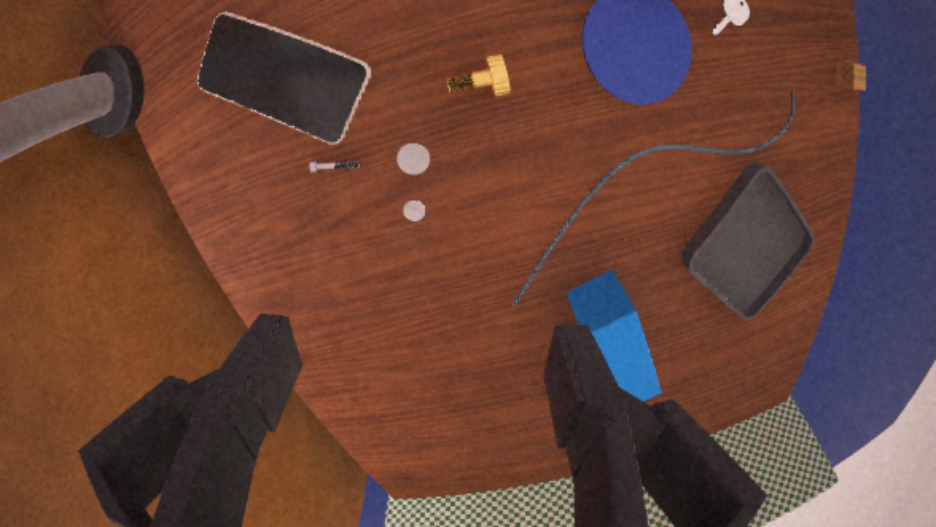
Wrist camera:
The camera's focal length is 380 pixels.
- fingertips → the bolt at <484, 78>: 0.20m
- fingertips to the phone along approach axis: 0.19m
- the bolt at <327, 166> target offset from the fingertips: 0.09m to the left / 0.00m up / 0.19m forward
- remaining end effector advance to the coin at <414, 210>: 0.20m
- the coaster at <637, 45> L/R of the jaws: right
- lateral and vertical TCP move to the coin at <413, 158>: 0.02m to the left / 0.01m up
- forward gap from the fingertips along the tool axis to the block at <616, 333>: 0.14m
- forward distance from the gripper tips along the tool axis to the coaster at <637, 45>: 0.20m
